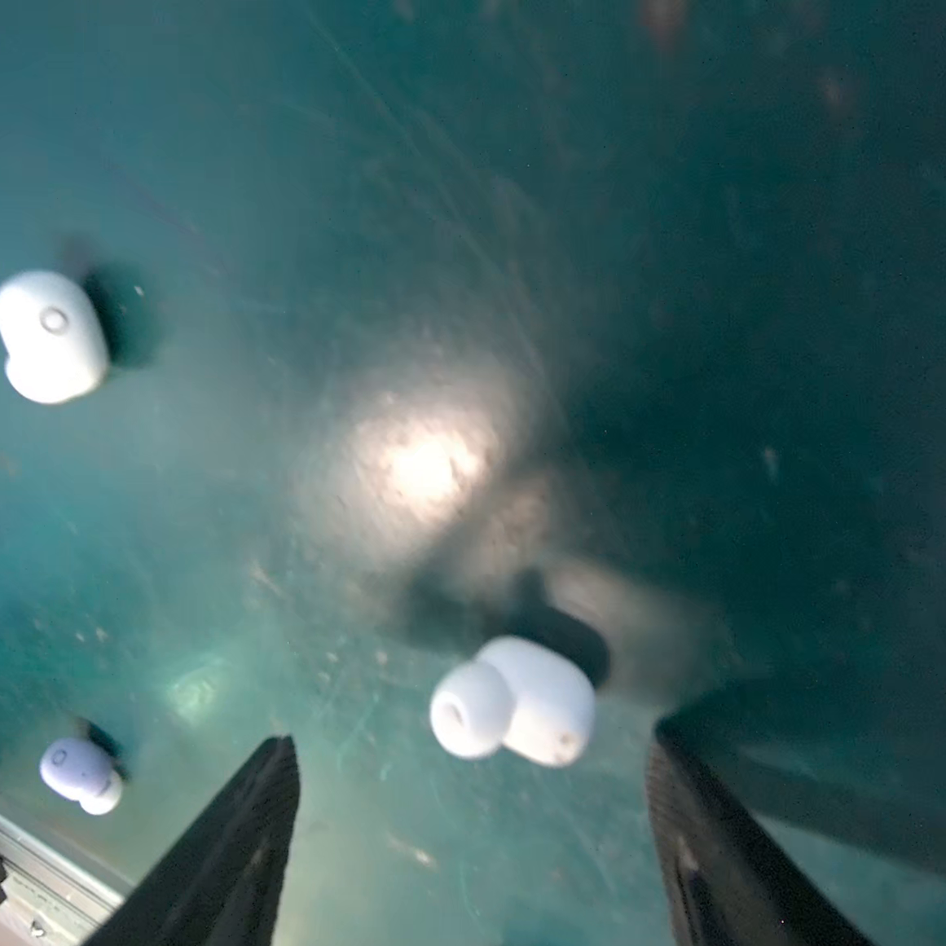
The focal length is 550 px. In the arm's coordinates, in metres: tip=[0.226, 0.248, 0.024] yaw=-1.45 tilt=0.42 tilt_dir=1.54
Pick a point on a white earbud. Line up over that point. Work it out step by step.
White earbud: pixel (512, 703)
Going straight down, the gripper lands at: (491, 700)
Offset right in the image ≈ 0.008 m
Offset up in the image ≈ 0.015 m
Image right, in the arm's axes = (cos(yaw), sin(yaw)) = (cos(-1.45), sin(-1.45)) = (0.121, -0.993)
Image up, in the arm's axes = (-sin(yaw), cos(yaw)) = (0.993, 0.121)
Move = offset right × image right + offset up × image up = 0.008 × (0.121, -0.993) + 0.015 × (0.993, 0.121) = (0.016, -0.006) m
New position = tip + move = (0.226, 0.248) + (0.016, -0.006) = (0.242, 0.242) m
Length of the move = √(0.016² + (-0.006)²) = 0.017 m
Lined up before moving (within 0.02 m)? 0.017 < 0.02, so yes
